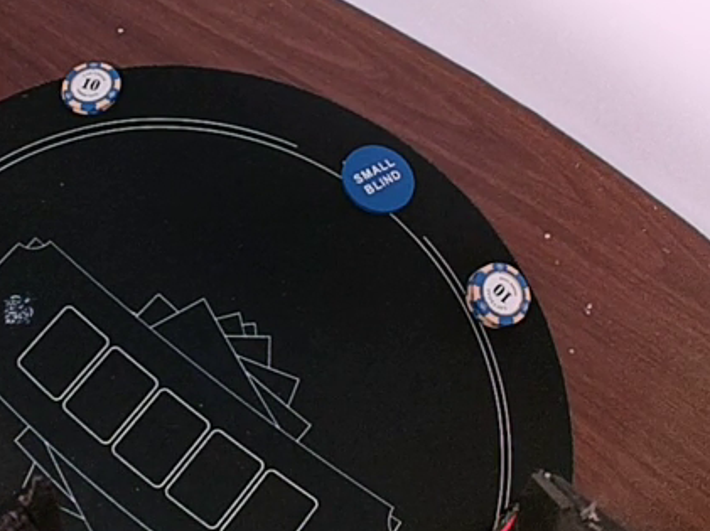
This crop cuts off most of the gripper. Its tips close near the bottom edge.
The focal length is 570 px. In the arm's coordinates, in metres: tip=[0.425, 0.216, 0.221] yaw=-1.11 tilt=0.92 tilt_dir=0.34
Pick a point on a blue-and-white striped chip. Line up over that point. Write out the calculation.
Blue-and-white striped chip: at (88, 88)
Where the gripper would land: (235, 505)
Error right in the picture ≈ -0.106 m
Error up in the picture ≈ 0.250 m
Picture right, in the arm's axes = (cos(yaw), sin(yaw)) = (cos(-1.11), sin(-1.11)) = (0.445, -0.896)
Picture up, in the arm's axes = (-sin(yaw), cos(yaw)) = (0.896, 0.445)
Move = error right × picture right + error up × picture up = -0.106 × (0.445, -0.896) + 0.250 × (0.896, 0.445) = (0.177, 0.206) m
Goal = tip + move = (0.425, 0.216) + (0.177, 0.206) = (0.602, 0.422) m
Length of the move = √(0.177² + 0.206²) = 0.272 m
Lined up to begin with (within 0.02 m)? 0.272 ≥ 0.02, so no
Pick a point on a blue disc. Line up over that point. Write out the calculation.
Blue disc: at (376, 176)
Where the gripper would land: (235, 505)
Error right in the picture ≈ 0.086 m
Error up in the picture ≈ 0.198 m
Picture right, in the arm's axes = (cos(yaw), sin(yaw)) = (cos(-1.11), sin(-1.11)) = (0.445, -0.896)
Picture up, in the arm's axes = (-sin(yaw), cos(yaw)) = (0.896, 0.445)
Move = error right × picture right + error up × picture up = 0.086 × (0.445, -0.896) + 0.198 × (0.896, 0.445) = (0.216, 0.011) m
Goal = tip + move = (0.425, 0.216) + (0.216, 0.011) = (0.641, 0.227) m
Length of the move = √(0.216² + 0.011²) = 0.216 m
Lined up to begin with (within 0.02 m)? 0.216 ≥ 0.02, so no
